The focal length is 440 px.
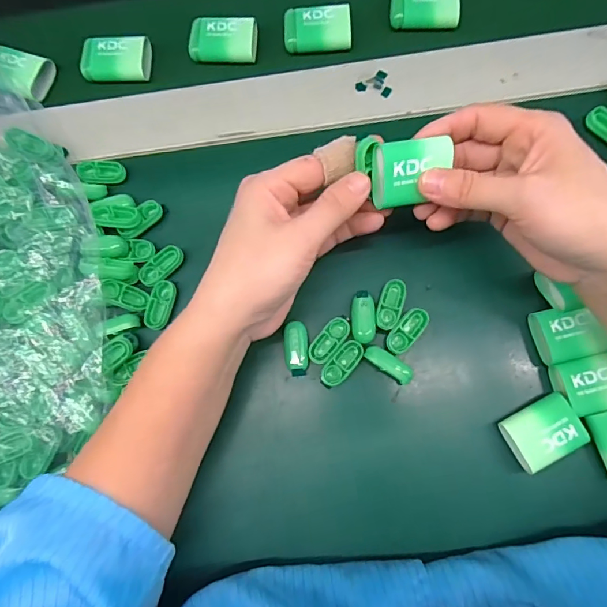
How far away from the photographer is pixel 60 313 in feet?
0.912

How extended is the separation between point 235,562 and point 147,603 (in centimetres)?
5.7

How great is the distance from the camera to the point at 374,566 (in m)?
0.250

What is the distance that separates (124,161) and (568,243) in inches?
11.63

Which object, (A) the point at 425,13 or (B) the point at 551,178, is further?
(A) the point at 425,13

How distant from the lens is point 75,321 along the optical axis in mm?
278

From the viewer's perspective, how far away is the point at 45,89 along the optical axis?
0.354 m

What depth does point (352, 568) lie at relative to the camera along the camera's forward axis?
0.820 ft

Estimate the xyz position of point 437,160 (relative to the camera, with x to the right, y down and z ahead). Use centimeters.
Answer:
(7.2, -7.7, 23.7)

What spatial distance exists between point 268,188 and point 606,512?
27.5 cm

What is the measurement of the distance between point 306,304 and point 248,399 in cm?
7.6

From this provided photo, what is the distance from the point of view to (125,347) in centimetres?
29.1

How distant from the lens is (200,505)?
274mm

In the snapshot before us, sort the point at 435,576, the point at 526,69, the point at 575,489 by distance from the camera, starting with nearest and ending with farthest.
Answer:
the point at 435,576
the point at 575,489
the point at 526,69

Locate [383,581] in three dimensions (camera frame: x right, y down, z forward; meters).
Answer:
(0.044, 0.153, 0.238)

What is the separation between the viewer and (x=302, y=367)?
11.37 inches

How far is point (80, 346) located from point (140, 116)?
0.185 m

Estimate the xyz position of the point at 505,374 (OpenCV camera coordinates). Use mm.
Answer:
(134, 47, 289)

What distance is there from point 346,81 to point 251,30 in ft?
0.276

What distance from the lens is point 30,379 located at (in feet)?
0.887

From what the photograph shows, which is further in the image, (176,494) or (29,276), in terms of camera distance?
(29,276)

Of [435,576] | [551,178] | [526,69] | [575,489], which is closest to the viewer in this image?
[551,178]

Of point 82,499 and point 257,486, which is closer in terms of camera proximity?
point 82,499
